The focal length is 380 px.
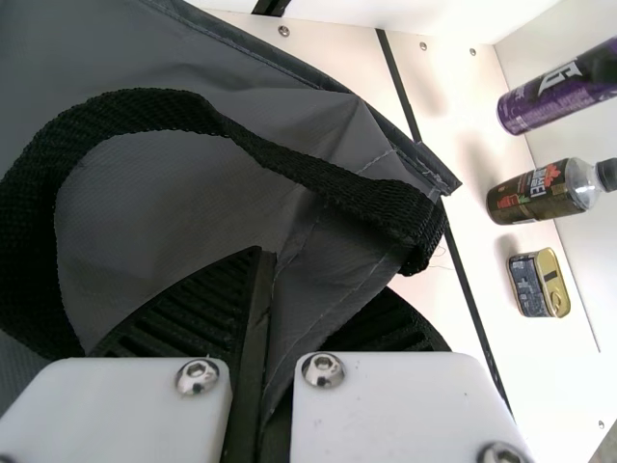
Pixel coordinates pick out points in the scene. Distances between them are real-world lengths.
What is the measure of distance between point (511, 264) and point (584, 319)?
0.23 metres

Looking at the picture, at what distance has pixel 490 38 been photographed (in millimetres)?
666

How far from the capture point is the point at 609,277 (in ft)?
2.01

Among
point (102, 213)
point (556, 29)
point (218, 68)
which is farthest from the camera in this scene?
point (556, 29)

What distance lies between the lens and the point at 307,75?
0.36 m

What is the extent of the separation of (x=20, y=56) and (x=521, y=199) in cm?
56.7

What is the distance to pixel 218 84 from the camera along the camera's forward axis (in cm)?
33.5

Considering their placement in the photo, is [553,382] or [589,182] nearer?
[589,182]

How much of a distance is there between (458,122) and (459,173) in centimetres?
8.6

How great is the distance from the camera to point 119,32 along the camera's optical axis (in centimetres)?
28.9

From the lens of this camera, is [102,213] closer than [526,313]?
Yes

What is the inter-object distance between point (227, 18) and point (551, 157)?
0.58m

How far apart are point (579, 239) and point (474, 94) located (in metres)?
0.31

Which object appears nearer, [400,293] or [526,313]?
[400,293]

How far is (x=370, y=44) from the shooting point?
0.51m

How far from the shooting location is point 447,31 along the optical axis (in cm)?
60.0

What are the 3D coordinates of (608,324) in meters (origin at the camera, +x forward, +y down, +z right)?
(0.623, 0.166, 0.502)

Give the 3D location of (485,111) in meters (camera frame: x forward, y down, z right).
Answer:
(0.628, -0.192, 0.298)

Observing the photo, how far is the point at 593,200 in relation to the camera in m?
0.48

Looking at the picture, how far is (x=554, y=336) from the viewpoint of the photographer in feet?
1.91

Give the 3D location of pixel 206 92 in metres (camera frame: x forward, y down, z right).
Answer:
(0.328, -0.117, -0.089)

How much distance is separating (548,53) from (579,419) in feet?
1.94

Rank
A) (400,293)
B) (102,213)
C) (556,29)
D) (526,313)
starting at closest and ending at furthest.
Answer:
(102,213) → (400,293) → (526,313) → (556,29)
